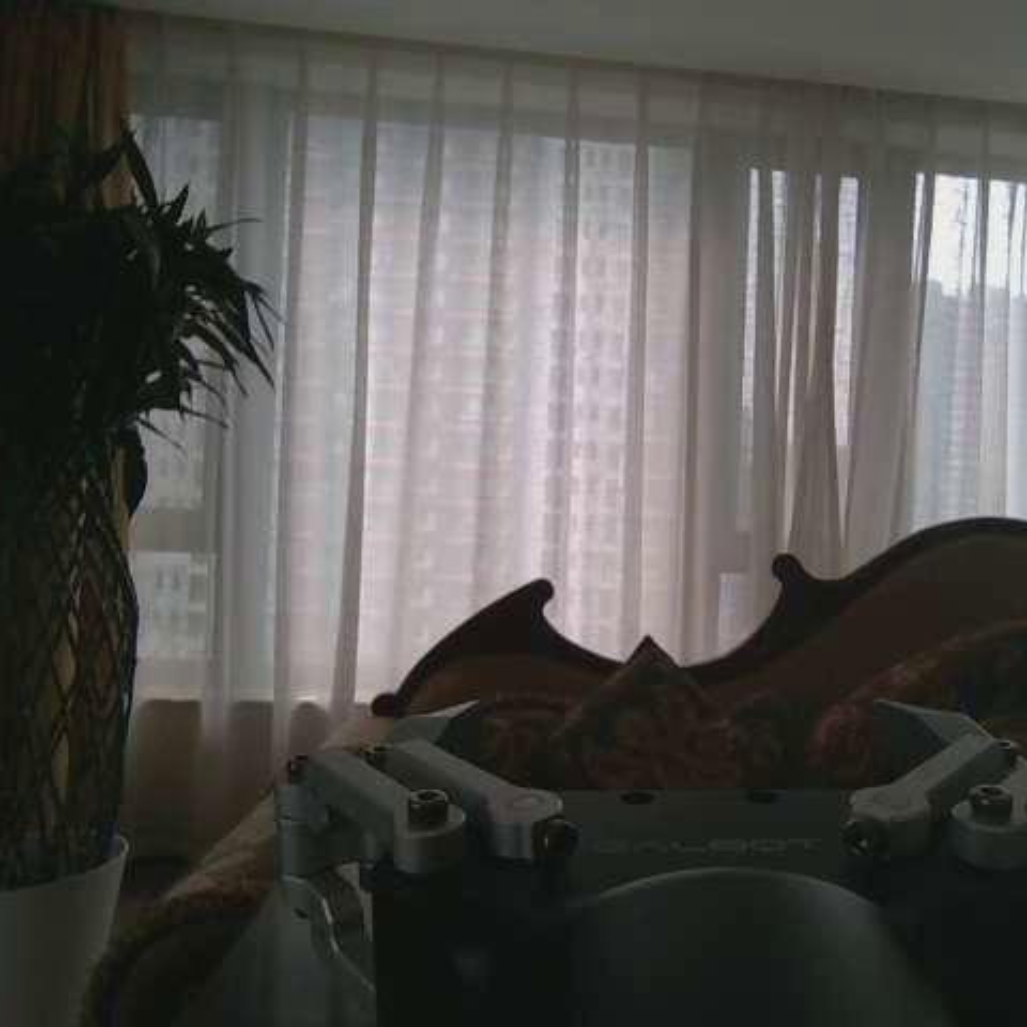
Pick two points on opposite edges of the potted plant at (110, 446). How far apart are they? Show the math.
Actual size ≈ 145.0 cm
Edge pixels: (110, 148), (110, 918)
Size in the image = 918 - 148 = 770 px
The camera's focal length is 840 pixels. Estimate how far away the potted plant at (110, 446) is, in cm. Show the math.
Distance = focal length · actual size / size in the image = 840 · 145.0 / 770 = 158.2 cm
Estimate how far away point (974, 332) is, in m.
2.57
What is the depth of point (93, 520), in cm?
162.3
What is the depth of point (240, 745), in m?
2.33
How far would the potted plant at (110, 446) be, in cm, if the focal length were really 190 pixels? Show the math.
Distance = focal length · actual size / size in the image = 190 · 145.0 / 770 = 35.8 cm
